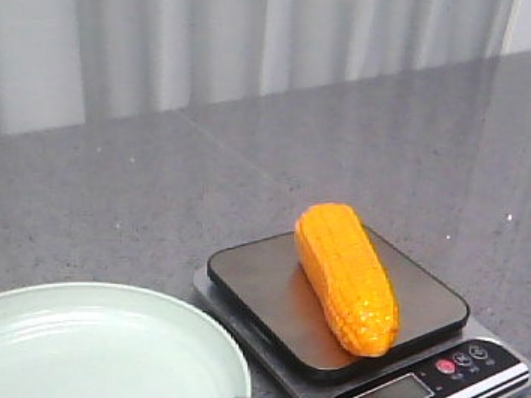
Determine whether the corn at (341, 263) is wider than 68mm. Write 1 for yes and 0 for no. 0
